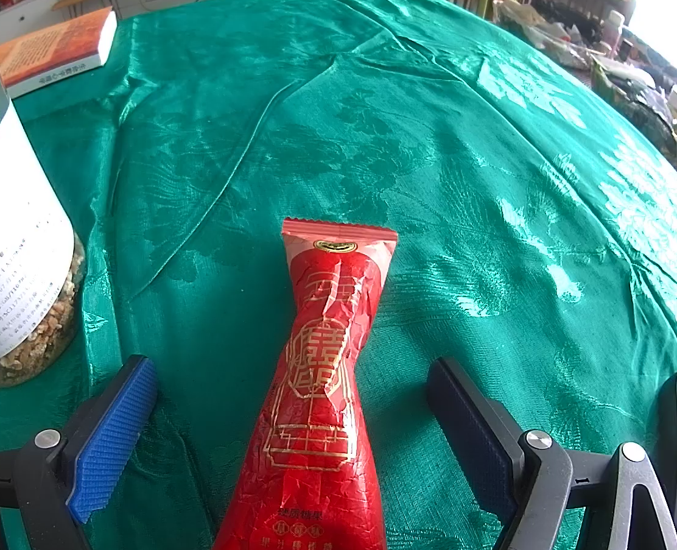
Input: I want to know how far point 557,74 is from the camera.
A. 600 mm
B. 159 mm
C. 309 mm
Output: C
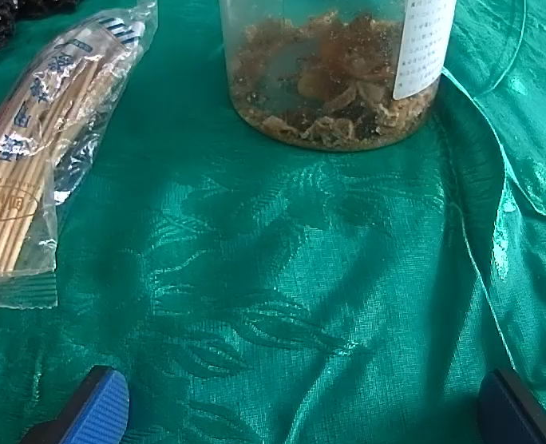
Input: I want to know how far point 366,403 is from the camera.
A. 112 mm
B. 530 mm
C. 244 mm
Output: A
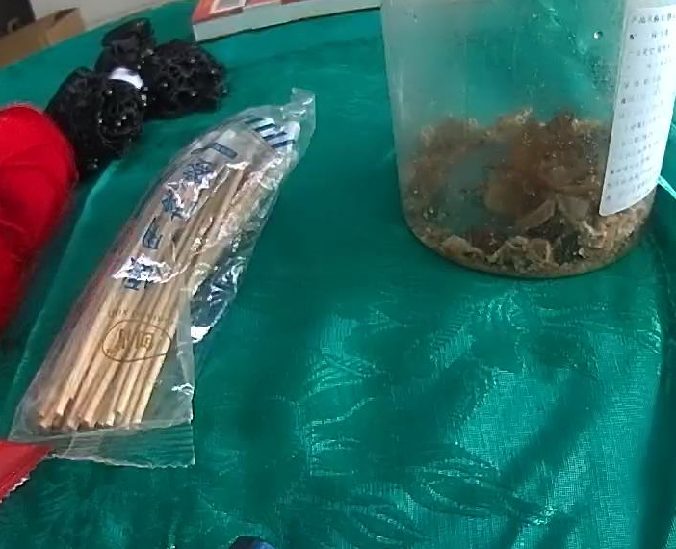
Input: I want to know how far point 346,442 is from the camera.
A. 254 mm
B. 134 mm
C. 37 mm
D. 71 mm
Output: B
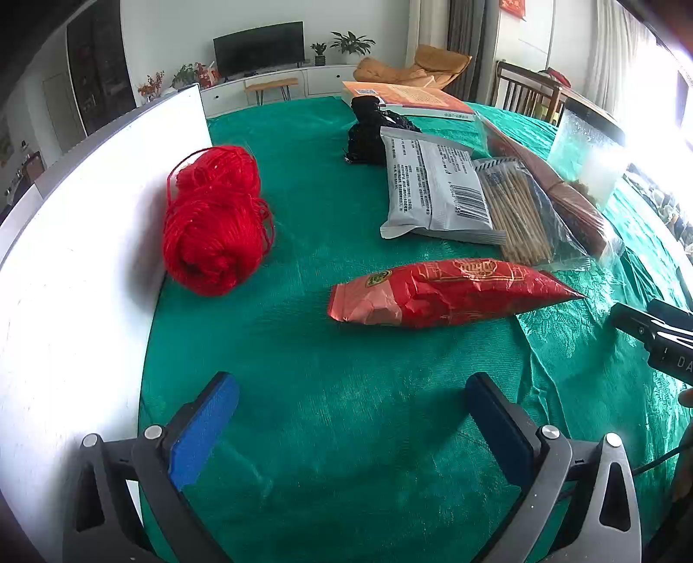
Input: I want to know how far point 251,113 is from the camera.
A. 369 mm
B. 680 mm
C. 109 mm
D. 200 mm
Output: A
